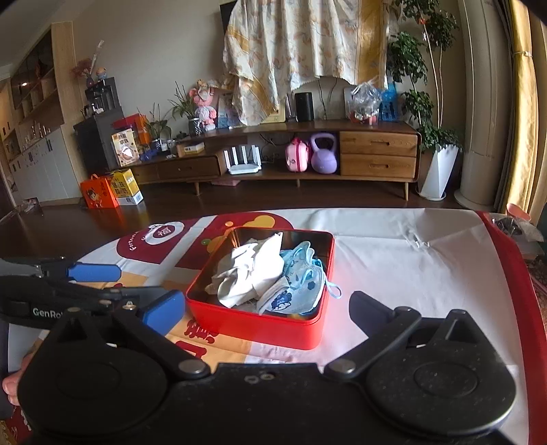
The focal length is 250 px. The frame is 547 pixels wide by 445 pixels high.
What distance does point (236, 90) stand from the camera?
158.0 centimetres

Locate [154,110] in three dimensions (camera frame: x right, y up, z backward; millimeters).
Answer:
(-1032, 1108, -1946)

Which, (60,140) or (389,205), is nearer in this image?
(389,205)

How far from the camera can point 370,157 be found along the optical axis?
4.696 feet

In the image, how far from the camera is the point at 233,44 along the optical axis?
53.58 inches

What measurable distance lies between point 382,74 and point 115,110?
2.300 meters

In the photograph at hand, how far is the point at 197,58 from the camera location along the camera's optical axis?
1601 millimetres

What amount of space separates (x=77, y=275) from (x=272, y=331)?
223mm

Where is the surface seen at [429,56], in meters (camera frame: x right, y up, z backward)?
(0.999, 1.097, -1.052)

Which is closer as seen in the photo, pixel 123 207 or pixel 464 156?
pixel 464 156

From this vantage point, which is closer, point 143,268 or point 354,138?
point 143,268

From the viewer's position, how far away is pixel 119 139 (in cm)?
186.9

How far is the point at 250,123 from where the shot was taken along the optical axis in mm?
1733

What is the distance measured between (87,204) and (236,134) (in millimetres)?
1893

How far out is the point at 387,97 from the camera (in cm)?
140.6

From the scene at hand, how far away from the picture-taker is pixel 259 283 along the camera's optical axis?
31.7 centimetres

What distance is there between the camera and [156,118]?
198.9cm

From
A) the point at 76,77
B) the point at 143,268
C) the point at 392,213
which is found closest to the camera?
the point at 143,268

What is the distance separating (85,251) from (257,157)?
1459 millimetres

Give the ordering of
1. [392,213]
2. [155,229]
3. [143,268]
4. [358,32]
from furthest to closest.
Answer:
1. [358,32]
2. [155,229]
3. [392,213]
4. [143,268]

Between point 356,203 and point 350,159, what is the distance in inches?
11.10

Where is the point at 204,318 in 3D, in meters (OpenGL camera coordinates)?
(-0.085, -0.113, -0.321)

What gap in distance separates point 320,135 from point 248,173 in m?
0.586
